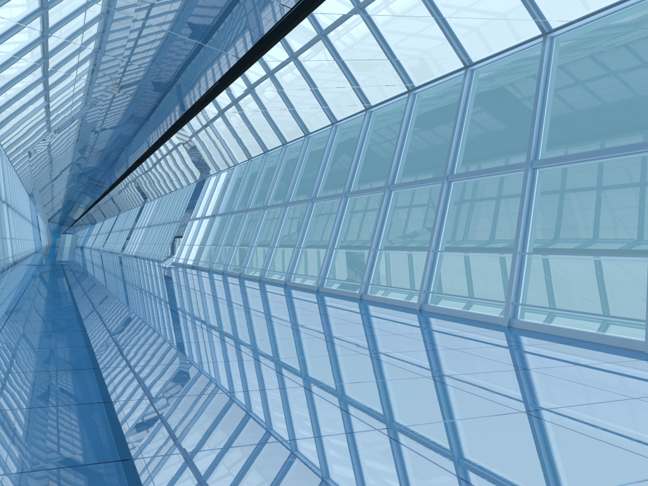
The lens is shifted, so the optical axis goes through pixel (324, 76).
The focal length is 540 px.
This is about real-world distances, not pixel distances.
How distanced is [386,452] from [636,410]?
188 cm

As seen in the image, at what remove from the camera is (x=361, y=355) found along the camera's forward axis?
4.76 meters

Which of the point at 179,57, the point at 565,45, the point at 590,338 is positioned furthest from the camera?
the point at 565,45

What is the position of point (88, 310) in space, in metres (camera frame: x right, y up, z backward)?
(-3.22, -3.21, -7.33)

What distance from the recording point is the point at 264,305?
8.76 m

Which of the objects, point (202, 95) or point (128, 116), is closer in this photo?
point (202, 95)

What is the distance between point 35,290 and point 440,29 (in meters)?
8.84

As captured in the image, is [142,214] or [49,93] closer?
[49,93]

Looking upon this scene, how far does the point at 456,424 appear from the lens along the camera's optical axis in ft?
9.60

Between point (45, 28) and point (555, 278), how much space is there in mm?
50646

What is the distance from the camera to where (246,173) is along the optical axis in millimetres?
22584

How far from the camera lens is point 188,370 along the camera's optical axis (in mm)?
3981

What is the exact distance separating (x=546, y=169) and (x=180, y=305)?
4939 cm

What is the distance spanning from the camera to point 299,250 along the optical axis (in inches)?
567

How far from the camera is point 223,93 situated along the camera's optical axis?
986 centimetres

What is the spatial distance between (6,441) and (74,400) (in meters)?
0.71

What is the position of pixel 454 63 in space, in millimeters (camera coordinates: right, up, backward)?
(2478, 237, -10209)

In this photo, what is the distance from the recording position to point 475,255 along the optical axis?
44.5m

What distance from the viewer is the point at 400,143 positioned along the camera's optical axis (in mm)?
11971

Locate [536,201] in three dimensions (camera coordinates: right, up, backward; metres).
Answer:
(19.71, -11.65, -49.73)

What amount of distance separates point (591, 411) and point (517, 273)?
4.36 meters

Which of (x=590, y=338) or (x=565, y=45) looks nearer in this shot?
(x=590, y=338)

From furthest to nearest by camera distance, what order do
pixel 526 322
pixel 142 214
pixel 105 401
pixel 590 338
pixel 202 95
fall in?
pixel 142 214, pixel 202 95, pixel 526 322, pixel 590 338, pixel 105 401
